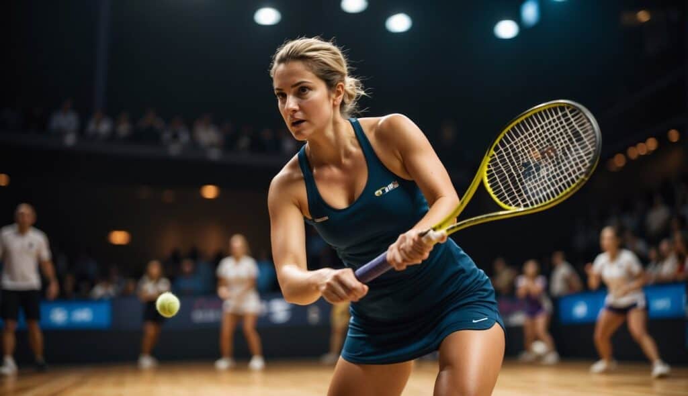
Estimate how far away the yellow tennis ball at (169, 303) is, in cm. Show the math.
Endpoints: (168, 291), (168, 318)
Actual span ≈ 12.6 cm
Apparent span = 318 - 291 = 27 px
Focal length ≈ 710 px
Depth = focal length * actual span / apparent span = 710 * 12.6 / 27 = 331.3 cm
